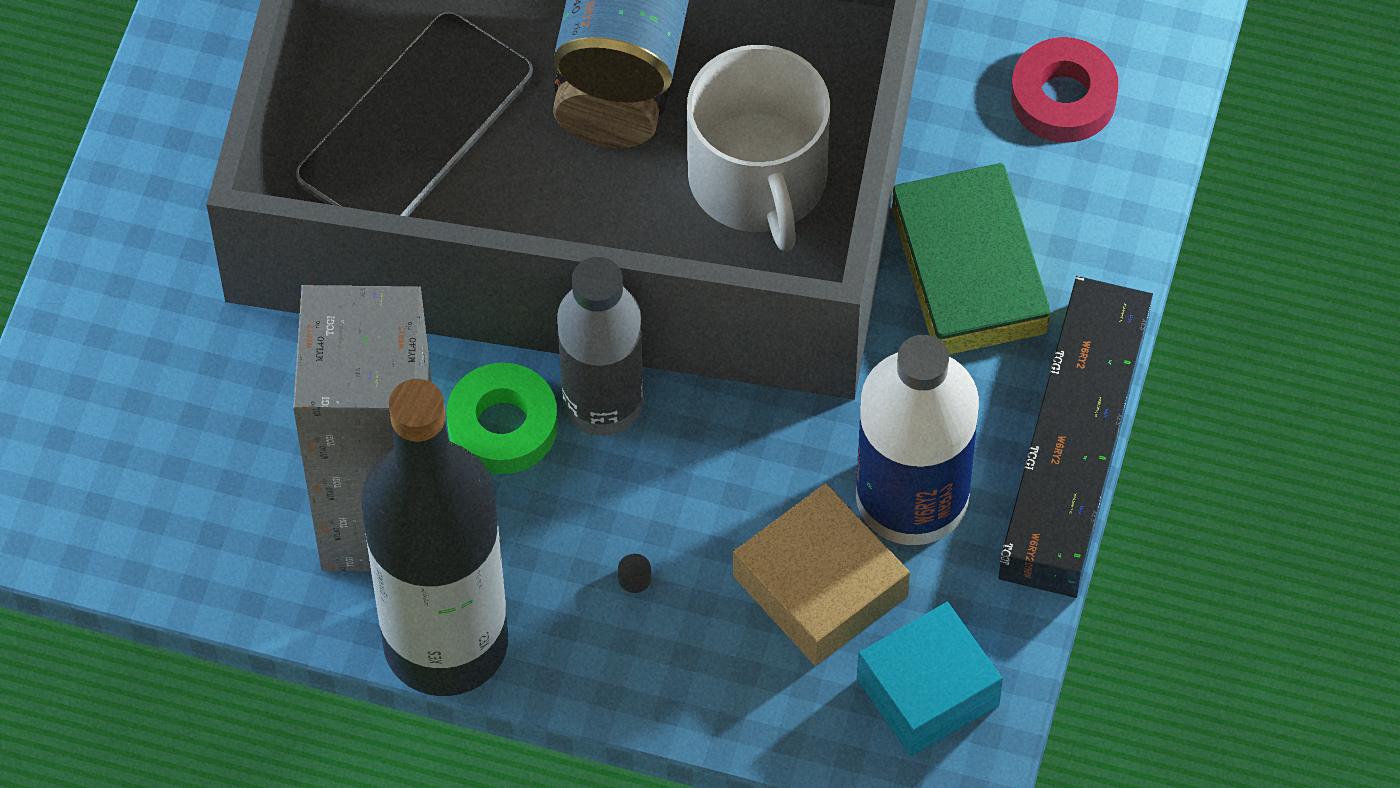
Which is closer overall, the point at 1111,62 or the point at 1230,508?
the point at 1111,62

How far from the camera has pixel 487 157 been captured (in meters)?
2.94

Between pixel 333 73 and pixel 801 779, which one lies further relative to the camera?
pixel 333 73

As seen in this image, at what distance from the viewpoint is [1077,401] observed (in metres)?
2.82

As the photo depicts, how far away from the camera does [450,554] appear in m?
2.60

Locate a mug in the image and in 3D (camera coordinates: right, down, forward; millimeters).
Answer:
(758, 140), at (37, -162, 2939)

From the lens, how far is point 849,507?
9.131 feet

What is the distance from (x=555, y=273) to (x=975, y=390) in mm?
268

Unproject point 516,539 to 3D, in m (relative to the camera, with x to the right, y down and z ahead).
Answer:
(-0.112, 0.089, 2.813)

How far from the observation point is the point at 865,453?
9.009 ft

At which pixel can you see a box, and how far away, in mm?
[351, 401], 2620 mm

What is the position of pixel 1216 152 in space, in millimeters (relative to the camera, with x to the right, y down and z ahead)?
(451, -211, 4026)

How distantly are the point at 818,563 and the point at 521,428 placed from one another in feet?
0.68

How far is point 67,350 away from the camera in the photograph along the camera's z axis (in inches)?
113.25

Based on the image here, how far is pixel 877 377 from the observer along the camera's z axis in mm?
2712

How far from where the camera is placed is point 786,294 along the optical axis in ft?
9.05

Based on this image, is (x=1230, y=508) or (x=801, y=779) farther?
(x=1230, y=508)

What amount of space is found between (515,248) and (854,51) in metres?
0.32

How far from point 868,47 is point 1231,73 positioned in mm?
1147
